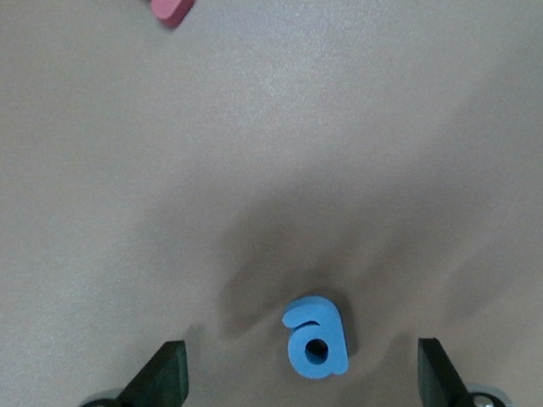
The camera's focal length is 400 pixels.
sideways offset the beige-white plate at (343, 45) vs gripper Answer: No beige-white plate visible
